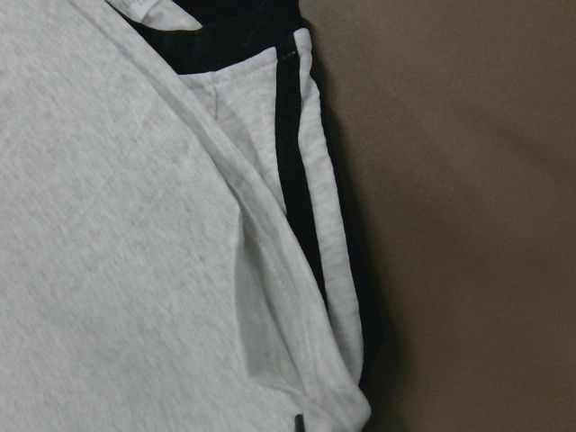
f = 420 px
[request] the depth at point (475, 316)? Round it.
[reply] Around 16 cm
[request] the depth at point (107, 255)? Round it.
[reply] Around 21 cm
[request] the depth at point (429, 290)? Round it.
[reply] Around 17 cm
[request] the depth at point (559, 72)? Round it.
[reply] Around 16 cm
[request] the depth at point (123, 261)? Round it.
[reply] Around 20 cm
